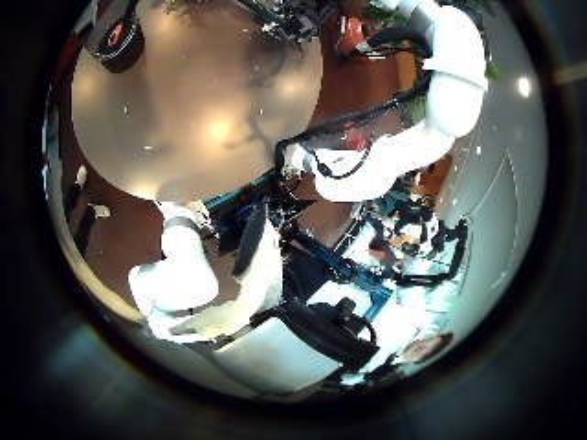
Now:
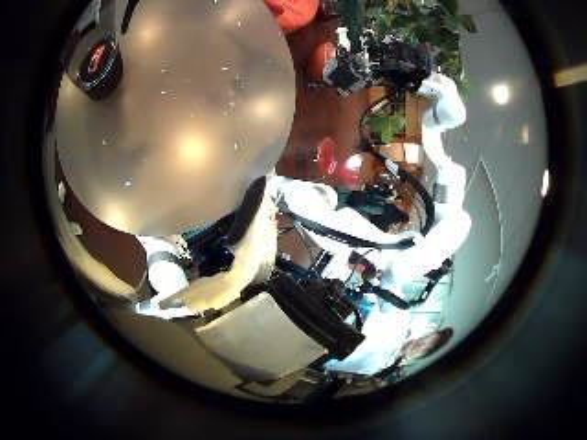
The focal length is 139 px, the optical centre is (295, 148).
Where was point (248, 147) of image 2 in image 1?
[271, 115]
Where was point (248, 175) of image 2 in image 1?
[271, 141]
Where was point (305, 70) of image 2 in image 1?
[329, 48]
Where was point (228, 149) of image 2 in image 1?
[251, 116]
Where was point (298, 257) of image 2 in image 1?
[319, 238]
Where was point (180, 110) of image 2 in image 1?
[202, 79]
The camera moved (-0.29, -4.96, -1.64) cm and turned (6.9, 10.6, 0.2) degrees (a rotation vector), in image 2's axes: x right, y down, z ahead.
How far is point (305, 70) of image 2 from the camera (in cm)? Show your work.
In image 1: (329, 48)
Lens distortion: too large to triangulate
Depth by eye ≈ 186.8 cm
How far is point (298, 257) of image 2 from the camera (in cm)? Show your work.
In image 1: (319, 238)
Lens distortion: too large to triangulate
Depth by eye ≈ 203.9 cm
